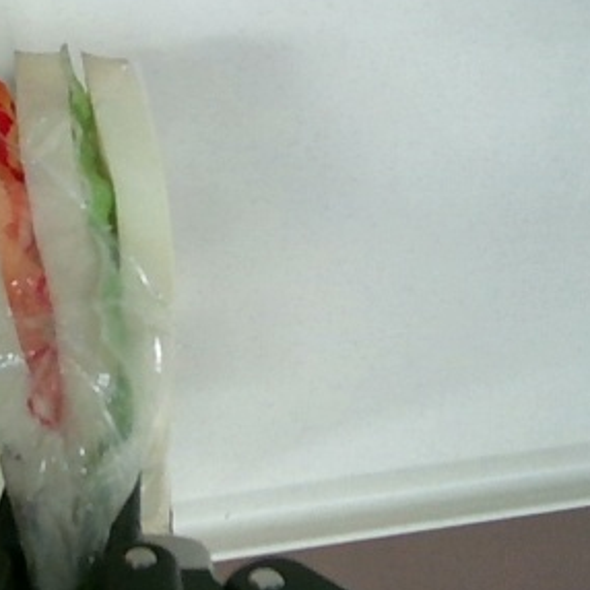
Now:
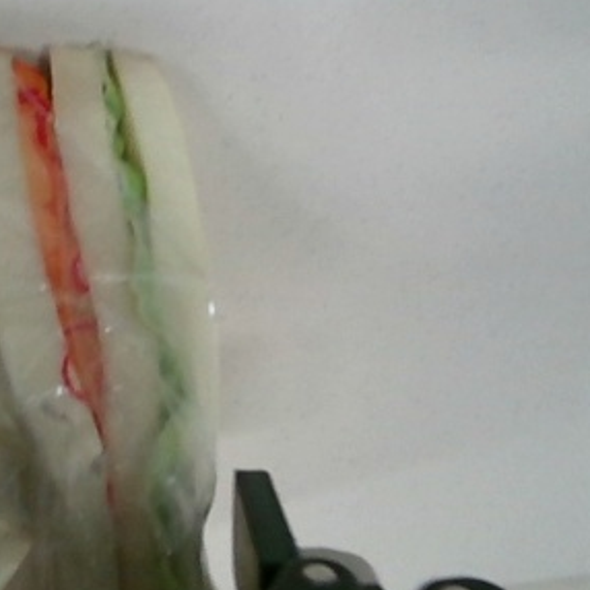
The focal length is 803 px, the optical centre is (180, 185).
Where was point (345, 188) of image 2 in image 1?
[341, 109]
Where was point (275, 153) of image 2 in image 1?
[282, 81]
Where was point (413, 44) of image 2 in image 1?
out of view
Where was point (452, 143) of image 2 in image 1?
[428, 69]
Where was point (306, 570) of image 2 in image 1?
on the gripper
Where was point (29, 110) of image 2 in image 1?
moved
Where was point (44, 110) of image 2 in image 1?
moved
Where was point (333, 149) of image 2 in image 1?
[329, 76]
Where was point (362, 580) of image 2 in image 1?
on the gripper
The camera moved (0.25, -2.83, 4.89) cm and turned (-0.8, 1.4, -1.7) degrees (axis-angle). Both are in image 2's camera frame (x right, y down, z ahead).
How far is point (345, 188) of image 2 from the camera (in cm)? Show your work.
In image 1: (341, 109)
Lens distortion: small
Corrected for the turn = (341, 109) rotated by (0.8, -1.4, 1.7) degrees = (323, 103)
Shift in y = 103 − 188 = -85 px
Pixels from centre = 103 − 185 = -82 px
Depth = (focal length × move down − pixels from centre × move ahead) / shift = (803 × (-2.83) − (-82) × 4.89) / (-85) = (-2272.49 − (-400.98)) / (-85) = -1871.51 / (-85) = 22.0 cm
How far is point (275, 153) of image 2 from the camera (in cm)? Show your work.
In image 1: (282, 81)
Lens distortion: small
Corrected for the turn = (282, 81) rotated by (0.8, -1.4, 1.7) degrees = (265, 73)
Shift in y = 73 − 153 = -80 px
Pixels from centre = 73 − 185 = -112 px
Depth = (focal length × move down − pixels from centre × move ahead) / shift = (803 × (-2.83) − (-112) × 4.89) / (-80) = (-2272.49 − (-547.68)) / (-80) = -1724.81 / (-80) = 21.6 cm
